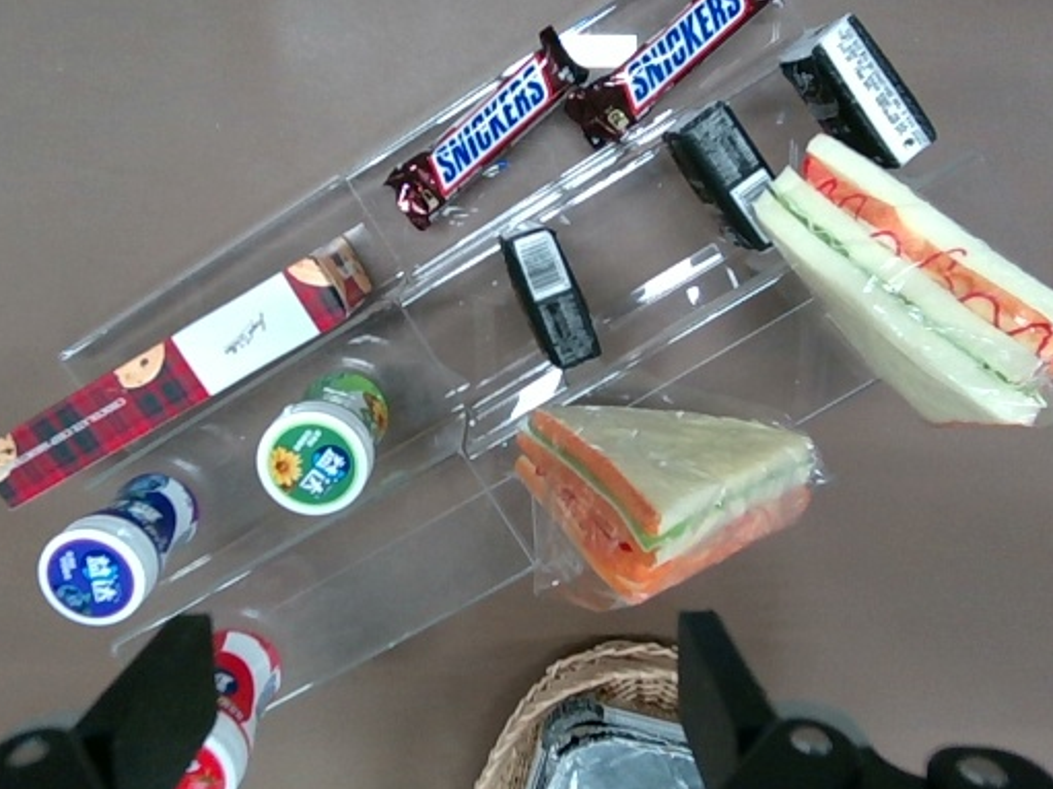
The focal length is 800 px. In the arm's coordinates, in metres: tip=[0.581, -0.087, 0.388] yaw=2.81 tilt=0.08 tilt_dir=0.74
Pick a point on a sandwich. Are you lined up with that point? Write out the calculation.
Sandwich: at (969, 336)
Going straight down, the gripper lands at: (514, 310)
Error right in the image: about 0.182 m
Error up in the image: about 0.024 m (measured in the arm's xy plane; from this camera angle, the point appears below the landing spot)
Image right, in the arm's axes = (cos(yaw), sin(yaw)) = (cos(2.81), sin(2.81)) = (-0.946, 0.326)
Image up, in the arm's axes = (-sin(yaw), cos(yaw)) = (-0.326, -0.946)
Move = error right * image right + error up * image up = 0.182 * (-0.946, 0.326) + 0.024 * (-0.326, -0.946) = (-0.180, 0.037) m
New position = tip + move = (0.581, -0.087) + (-0.180, 0.037) = (0.401, -0.050) m
Distance to move = sqrt((-0.180)^2 + 0.037^2) = 0.184 m
Lined up (within 0.02 m)? 0.184 >= 0.02, so no
